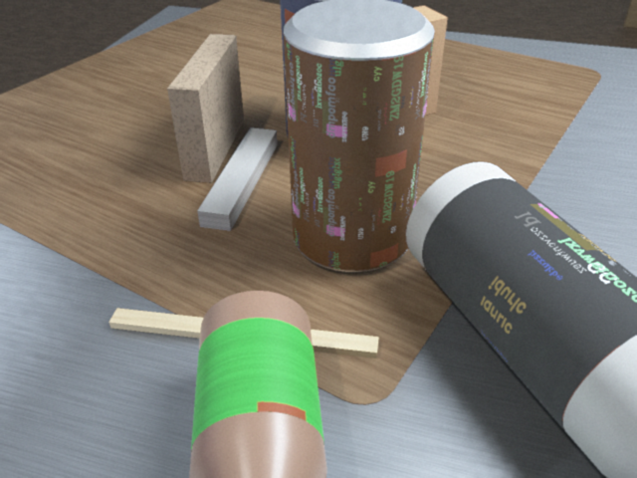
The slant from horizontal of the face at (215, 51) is 1 deg.
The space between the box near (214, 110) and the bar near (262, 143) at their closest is 0.4 in.
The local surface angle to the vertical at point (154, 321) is 90 deg.
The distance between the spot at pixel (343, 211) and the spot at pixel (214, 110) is 5.3 in.
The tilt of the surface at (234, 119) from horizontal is 90 deg.
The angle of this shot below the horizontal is 39 deg.
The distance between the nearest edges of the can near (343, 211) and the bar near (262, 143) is 1.4 in.
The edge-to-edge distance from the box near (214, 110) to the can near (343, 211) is 2.8 in.
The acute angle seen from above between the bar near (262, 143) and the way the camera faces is 13 deg.
